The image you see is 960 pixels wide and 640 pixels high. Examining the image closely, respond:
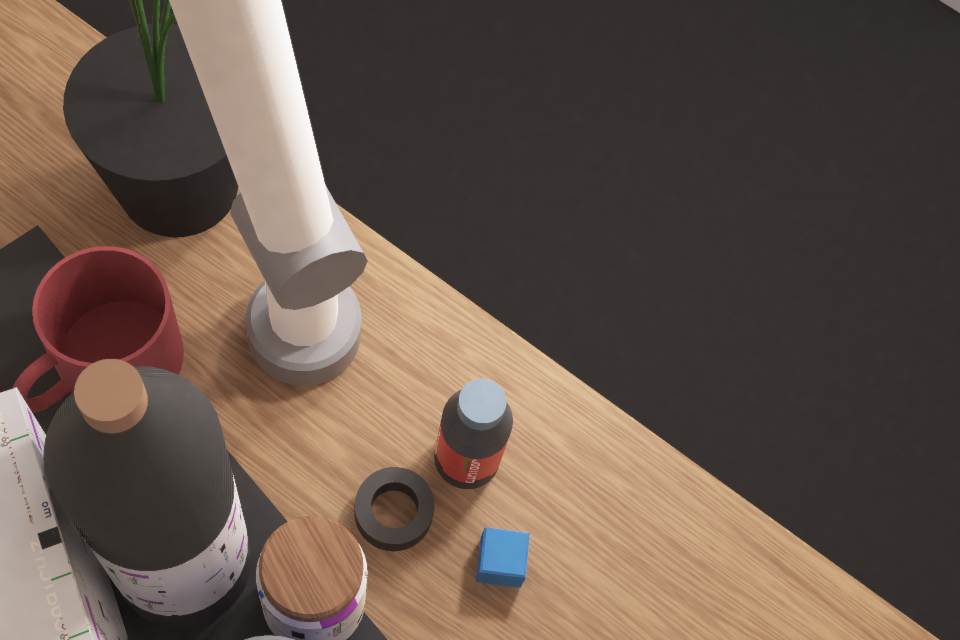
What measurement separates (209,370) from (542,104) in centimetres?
122.5

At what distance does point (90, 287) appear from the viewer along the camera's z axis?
897 mm

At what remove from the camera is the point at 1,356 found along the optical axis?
0.907 meters

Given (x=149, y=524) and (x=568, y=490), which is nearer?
(x=149, y=524)

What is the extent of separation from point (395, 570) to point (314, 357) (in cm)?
15.5

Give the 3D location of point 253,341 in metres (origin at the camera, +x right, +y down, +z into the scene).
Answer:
(-0.157, 0.015, 0.897)

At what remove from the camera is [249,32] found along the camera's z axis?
562mm

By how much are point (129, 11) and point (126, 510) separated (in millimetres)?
1584

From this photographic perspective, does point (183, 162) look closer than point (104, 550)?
No

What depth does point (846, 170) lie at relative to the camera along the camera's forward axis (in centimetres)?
205.3

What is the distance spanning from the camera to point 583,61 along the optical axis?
2091mm

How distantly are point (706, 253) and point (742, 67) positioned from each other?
358mm

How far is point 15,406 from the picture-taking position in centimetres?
68.6

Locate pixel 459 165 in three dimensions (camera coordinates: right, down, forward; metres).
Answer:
(-0.031, -0.237, 1.987)

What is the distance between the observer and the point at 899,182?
2.053 m

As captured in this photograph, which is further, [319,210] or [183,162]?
[183,162]

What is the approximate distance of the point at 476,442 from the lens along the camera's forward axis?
2.707 ft

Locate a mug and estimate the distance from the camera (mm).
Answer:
(101, 319), 921 mm
